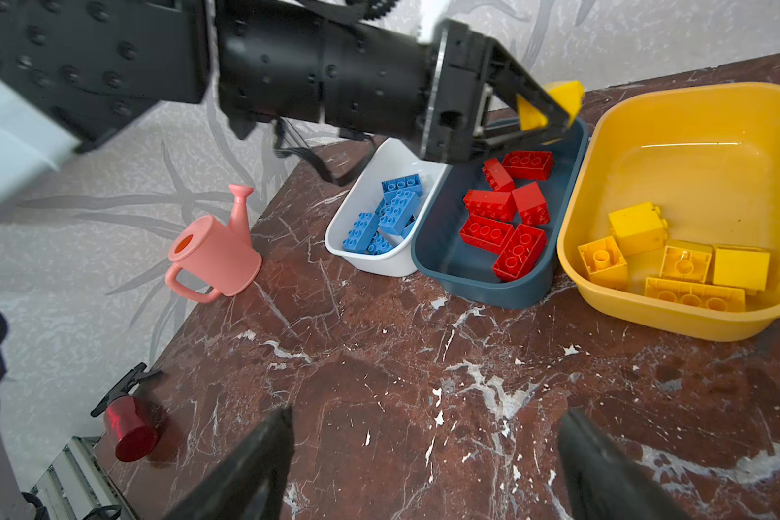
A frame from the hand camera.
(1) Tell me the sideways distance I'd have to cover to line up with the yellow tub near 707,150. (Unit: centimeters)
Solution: 31.2 centimetres to the right
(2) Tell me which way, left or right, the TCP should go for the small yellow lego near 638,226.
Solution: right
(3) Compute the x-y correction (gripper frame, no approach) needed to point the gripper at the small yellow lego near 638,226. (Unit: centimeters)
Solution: 20.6 centimetres to the right and 4.9 centimetres down
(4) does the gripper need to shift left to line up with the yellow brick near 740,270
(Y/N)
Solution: N
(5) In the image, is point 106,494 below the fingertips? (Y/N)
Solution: Y
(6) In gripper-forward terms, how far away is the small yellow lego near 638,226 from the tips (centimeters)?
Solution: about 22.8 centimetres
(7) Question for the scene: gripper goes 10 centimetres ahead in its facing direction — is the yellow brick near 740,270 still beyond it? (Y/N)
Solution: Y
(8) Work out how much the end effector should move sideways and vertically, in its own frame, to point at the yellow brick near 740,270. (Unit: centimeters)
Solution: 25.9 centimetres to the right and 5.8 centimetres down
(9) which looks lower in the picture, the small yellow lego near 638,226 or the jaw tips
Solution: the jaw tips
